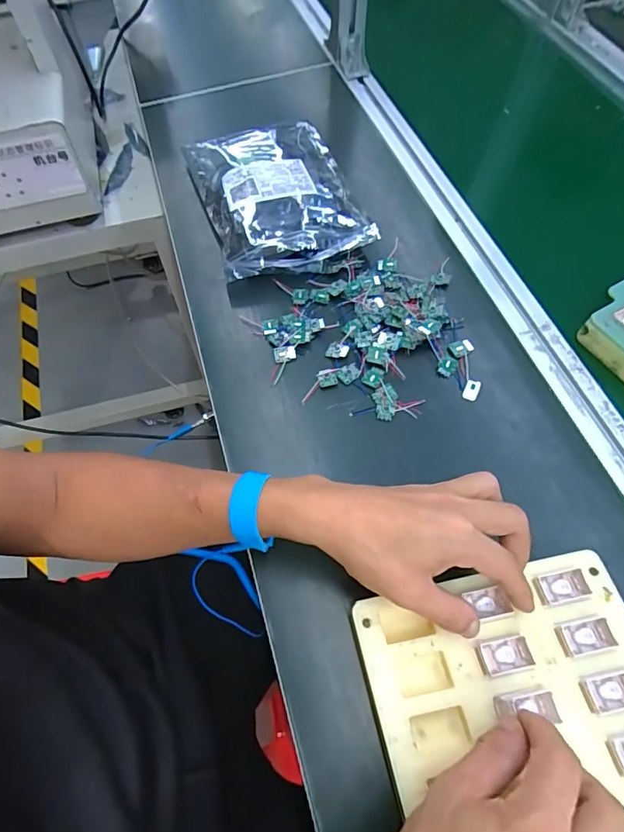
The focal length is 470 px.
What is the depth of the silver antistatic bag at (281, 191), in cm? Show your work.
Edges: (256, 128), (311, 272)
Physical span: about 18.0 cm
Span in pixels = sqrt((311 - 256)^2 + (272 - 128)^2) = 154 px
Depth = focal length * physical span / span in pixels = 470 * 18.0 / 154 = 54.9 cm
